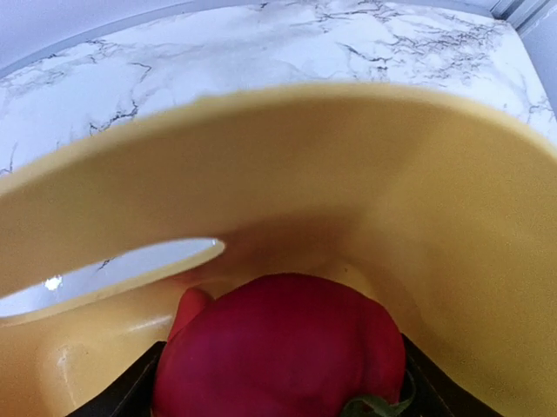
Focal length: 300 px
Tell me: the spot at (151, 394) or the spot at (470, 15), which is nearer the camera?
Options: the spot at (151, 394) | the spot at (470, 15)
the spot at (151, 394)
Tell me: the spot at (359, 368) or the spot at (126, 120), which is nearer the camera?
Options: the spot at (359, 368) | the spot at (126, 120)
the spot at (359, 368)
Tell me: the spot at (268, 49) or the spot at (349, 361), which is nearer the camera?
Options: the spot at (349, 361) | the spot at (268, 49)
the spot at (349, 361)
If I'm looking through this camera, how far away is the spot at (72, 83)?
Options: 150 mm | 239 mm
150 mm
